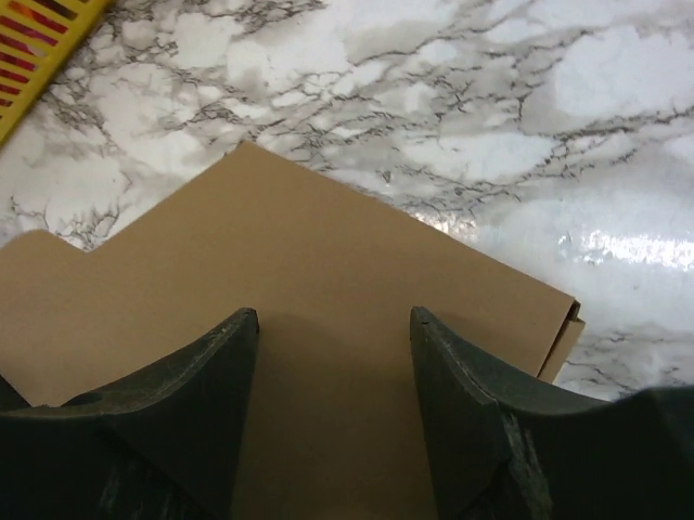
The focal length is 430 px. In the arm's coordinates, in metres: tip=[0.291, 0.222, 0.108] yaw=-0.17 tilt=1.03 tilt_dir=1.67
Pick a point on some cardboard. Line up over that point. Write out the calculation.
Cardboard: at (261, 233)
Spot straight below the gripper: (336, 318)
Offset right in the picture ≈ -0.038 m
Offset up in the picture ≈ 0.035 m
Picture right, in the arm's axes = (cos(yaw), sin(yaw)) = (cos(-0.17), sin(-0.17)) = (0.986, -0.169)
Picture up, in the arm's axes = (-sin(yaw), cos(yaw)) = (0.169, 0.986)
Move = offset right * picture right + offset up * picture up = -0.038 * (0.986, -0.169) + 0.035 * (0.169, 0.986) = (-0.032, 0.041) m
Target = tip + move = (0.291, 0.222) + (-0.032, 0.041) = (0.259, 0.263) m
Distance to move = sqrt((-0.032)^2 + 0.041^2) = 0.052 m
Lined up before the move (within 0.02 m)? 0.052 >= 0.02, so no
